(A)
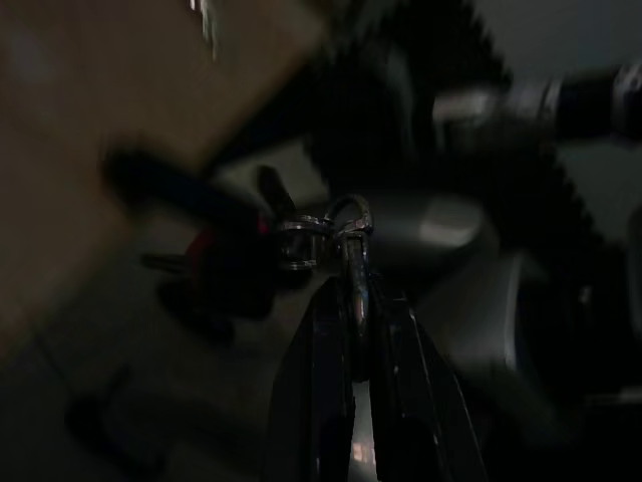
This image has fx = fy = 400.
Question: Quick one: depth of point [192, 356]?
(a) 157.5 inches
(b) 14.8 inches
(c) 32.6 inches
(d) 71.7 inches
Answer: c

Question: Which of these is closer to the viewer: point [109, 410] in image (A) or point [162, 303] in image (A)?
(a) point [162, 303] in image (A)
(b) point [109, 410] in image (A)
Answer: b

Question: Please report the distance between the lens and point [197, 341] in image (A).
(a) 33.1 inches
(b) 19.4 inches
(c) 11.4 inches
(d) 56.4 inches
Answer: a

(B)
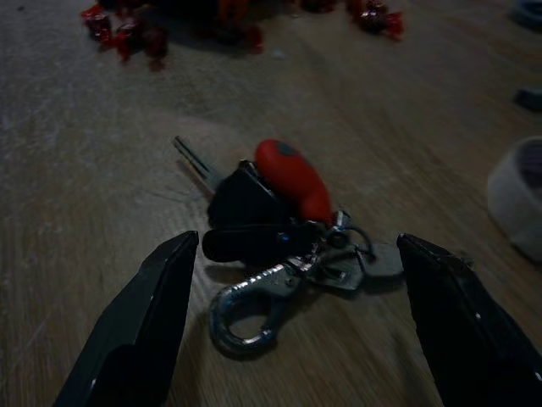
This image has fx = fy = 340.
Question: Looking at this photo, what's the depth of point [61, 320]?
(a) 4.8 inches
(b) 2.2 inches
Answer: a

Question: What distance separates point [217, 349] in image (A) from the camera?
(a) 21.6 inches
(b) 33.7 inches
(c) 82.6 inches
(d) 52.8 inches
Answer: b

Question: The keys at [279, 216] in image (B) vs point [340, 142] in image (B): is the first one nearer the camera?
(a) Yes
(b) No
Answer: a

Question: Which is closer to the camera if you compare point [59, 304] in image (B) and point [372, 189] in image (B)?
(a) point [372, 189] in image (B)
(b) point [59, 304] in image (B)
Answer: b

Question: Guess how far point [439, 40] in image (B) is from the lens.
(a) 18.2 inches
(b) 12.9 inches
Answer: b

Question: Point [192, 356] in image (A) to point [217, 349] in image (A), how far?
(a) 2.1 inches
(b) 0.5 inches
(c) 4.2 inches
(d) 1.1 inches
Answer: a

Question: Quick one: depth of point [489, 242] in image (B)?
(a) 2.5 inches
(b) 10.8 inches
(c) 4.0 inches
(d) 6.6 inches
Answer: d

